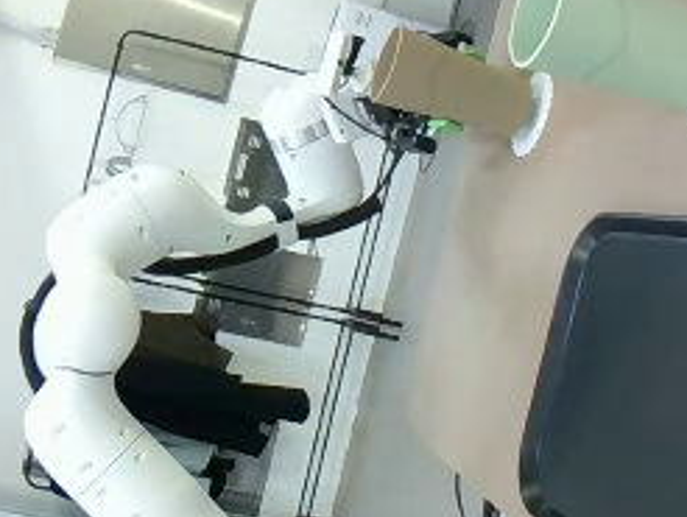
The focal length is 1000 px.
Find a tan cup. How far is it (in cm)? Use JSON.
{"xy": [423, 76], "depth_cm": 102.2}
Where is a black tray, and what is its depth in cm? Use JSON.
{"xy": [652, 451], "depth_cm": 70.3}
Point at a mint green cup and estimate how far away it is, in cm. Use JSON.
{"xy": [601, 32], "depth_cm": 64.6}
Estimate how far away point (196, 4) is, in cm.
436.6
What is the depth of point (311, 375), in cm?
470.4
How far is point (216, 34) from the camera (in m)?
4.401
